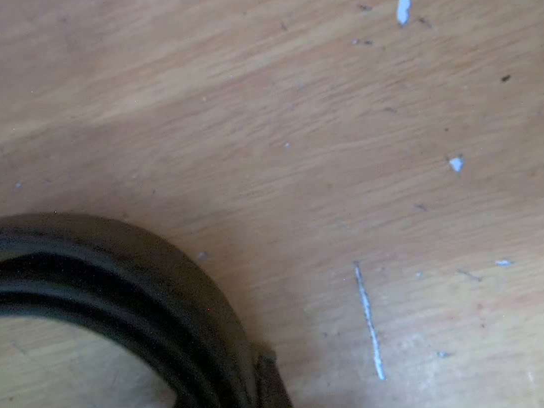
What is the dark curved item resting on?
The dark curved item is resting on a wood-grained surface.
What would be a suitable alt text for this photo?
Black, cable-like loops lie on a scratched wooden surface.
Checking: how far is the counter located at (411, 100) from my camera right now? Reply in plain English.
The counter located at (411, 100) sits about 10.7 cm away.
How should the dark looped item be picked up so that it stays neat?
Grip all the loops together
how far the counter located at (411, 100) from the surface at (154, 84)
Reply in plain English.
~7.7 cm
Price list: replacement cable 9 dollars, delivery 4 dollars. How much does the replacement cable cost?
9 dollars
